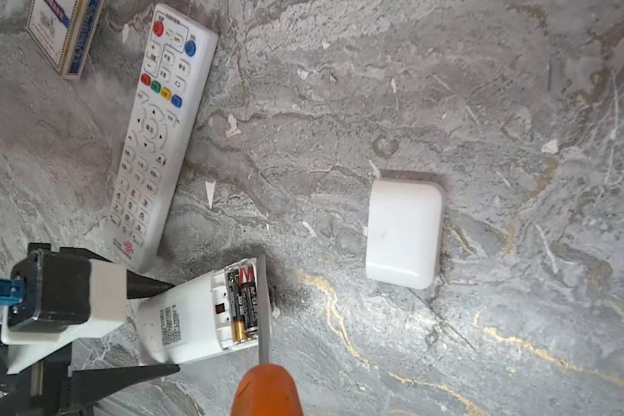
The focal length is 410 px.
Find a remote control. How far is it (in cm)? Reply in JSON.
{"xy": [181, 45], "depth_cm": 25.9}
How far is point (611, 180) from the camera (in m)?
0.172
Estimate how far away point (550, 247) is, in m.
0.189
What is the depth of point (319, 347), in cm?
27.7
